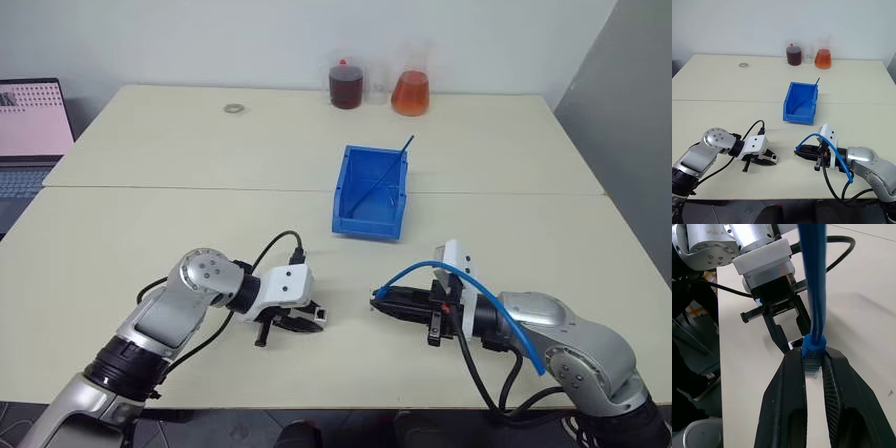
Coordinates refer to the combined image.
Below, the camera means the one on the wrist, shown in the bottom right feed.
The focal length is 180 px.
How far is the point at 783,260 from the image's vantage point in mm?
165

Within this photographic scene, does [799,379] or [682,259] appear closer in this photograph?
[799,379]

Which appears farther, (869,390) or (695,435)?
(695,435)

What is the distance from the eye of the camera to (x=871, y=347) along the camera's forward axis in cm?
21.4

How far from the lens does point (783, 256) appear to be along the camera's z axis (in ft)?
0.53

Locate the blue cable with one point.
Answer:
(813, 293)

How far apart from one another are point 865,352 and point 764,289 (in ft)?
0.45

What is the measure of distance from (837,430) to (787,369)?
0.03 metres

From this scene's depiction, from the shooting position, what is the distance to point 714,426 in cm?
36.3

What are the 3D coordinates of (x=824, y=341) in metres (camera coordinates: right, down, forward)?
(0.018, 0.002, 0.082)

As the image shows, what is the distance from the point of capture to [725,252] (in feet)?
0.75

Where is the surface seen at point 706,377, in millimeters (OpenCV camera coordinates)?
(-477, 257, 1154)

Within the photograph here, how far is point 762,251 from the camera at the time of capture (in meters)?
0.16

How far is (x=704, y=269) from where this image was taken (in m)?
0.26

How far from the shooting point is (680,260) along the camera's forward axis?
9.39 inches

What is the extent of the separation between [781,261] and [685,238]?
14.3 centimetres

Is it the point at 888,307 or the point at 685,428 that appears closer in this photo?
the point at 888,307

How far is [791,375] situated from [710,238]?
0.20m
